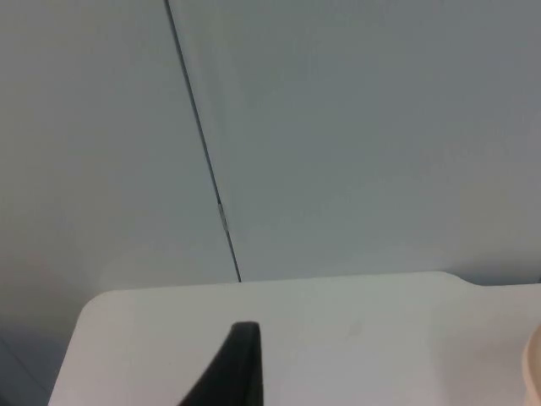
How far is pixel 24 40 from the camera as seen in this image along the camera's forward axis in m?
0.479

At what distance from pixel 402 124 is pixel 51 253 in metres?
0.470

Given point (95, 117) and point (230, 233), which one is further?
point (230, 233)

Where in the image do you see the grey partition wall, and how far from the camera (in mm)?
(355, 127), 534 mm

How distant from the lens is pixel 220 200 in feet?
2.000

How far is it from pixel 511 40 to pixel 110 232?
1.605 feet

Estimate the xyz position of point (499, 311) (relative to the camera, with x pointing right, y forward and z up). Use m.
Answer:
(0.272, 0.632, -0.120)

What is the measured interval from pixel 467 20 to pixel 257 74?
7.58 inches

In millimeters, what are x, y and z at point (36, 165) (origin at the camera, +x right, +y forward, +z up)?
(-262, 579, 52)

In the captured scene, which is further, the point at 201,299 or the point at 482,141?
the point at 201,299

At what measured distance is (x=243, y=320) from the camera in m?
0.665

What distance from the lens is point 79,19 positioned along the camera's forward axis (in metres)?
0.465

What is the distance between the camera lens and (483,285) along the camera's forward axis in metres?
0.699

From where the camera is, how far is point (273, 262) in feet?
2.240

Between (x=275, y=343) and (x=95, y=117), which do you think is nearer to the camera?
(x=95, y=117)

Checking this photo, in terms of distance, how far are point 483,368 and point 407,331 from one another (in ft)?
0.294

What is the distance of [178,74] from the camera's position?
1.636 ft

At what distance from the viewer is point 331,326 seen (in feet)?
2.107
